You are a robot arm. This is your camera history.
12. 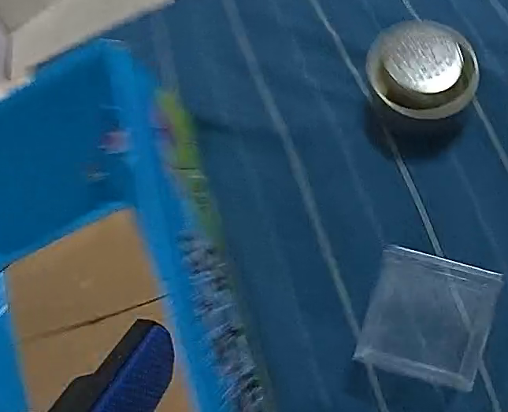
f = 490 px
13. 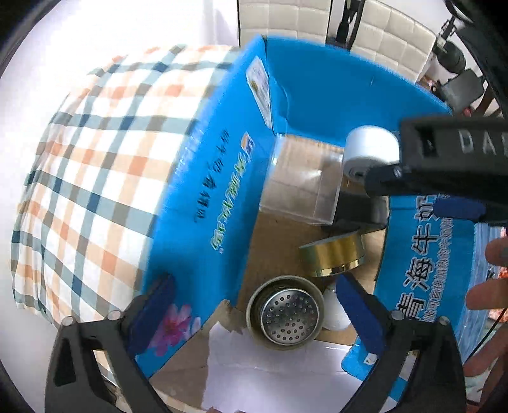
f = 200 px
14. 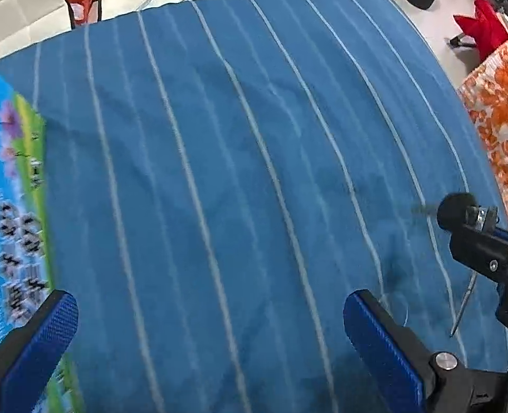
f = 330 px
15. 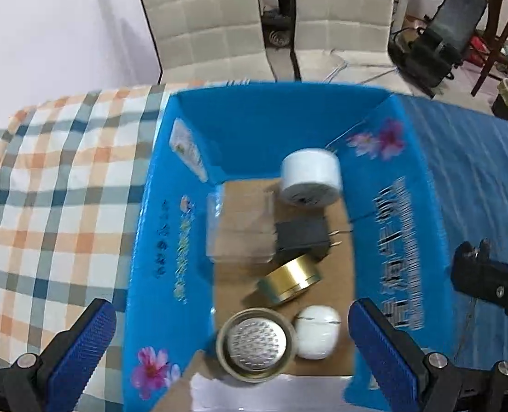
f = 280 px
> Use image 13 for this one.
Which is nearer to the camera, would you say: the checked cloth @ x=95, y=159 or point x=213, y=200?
point x=213, y=200
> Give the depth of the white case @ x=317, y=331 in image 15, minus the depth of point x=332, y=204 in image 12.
-5.4 centimeters
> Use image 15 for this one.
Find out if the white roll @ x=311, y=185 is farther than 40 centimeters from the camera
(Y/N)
N
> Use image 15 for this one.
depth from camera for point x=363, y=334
approx. 9.6 centimeters
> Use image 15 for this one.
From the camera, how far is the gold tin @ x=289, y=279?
approx. 25.1 centimeters
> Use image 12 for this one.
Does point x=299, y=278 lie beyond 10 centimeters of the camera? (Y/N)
Y
